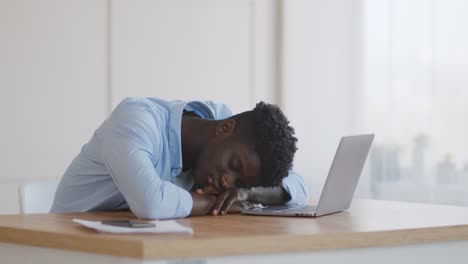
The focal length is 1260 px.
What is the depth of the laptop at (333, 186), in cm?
368.3
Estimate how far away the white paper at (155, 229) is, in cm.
305.2
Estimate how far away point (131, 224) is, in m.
3.13
